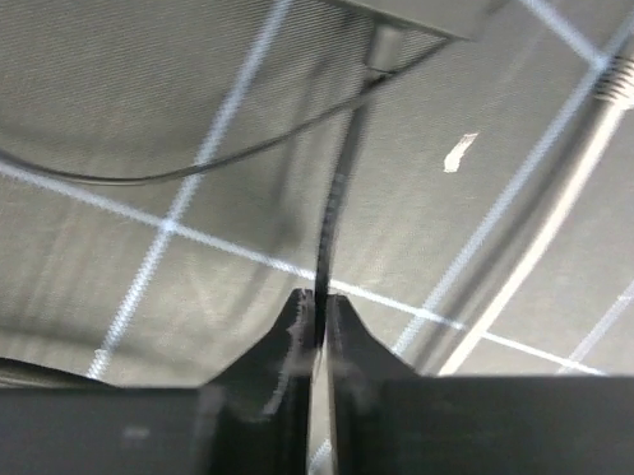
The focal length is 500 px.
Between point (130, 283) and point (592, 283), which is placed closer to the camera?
point (130, 283)

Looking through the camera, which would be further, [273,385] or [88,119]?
[88,119]

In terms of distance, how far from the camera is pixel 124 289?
154 mm

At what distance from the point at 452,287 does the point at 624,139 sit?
0.086 meters

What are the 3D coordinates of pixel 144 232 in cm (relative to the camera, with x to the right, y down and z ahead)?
(-5.0, -0.1, 14.8)

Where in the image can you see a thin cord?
(328, 215)

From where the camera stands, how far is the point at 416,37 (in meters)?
0.144

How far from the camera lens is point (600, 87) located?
0.169m

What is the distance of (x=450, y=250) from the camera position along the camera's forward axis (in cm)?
18.6

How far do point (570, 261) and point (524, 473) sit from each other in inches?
7.98

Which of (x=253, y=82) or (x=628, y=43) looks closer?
(x=253, y=82)

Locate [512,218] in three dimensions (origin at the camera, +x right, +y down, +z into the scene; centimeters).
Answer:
(7.4, -0.7, 18.7)

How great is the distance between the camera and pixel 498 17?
148mm

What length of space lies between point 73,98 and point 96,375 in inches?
3.54

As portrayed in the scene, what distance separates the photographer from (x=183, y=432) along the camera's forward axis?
0.032 m

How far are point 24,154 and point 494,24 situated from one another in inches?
5.38

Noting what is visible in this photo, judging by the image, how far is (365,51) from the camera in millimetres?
142

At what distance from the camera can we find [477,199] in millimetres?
177
